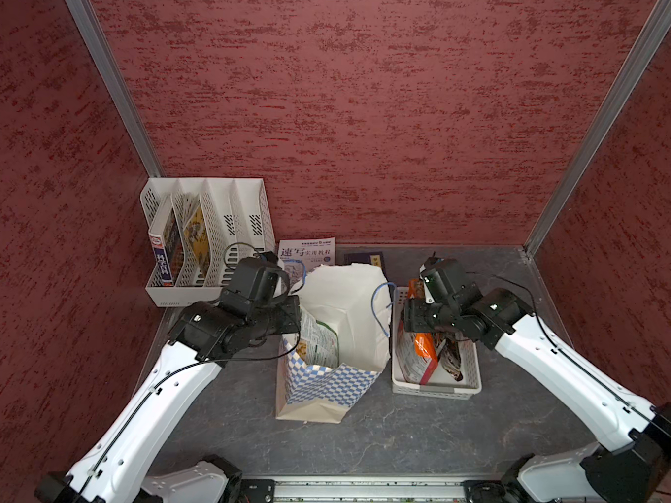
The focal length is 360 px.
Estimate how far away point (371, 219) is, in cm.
118.7
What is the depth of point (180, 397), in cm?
42.2
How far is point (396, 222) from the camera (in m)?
1.20
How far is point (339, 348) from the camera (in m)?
0.98
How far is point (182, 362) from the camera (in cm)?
43.2
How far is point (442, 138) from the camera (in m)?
0.96
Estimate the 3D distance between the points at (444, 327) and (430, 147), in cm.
57.8
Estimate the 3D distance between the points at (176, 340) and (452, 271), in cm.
41.1
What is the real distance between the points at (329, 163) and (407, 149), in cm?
22.3
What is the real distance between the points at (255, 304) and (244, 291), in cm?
3.0
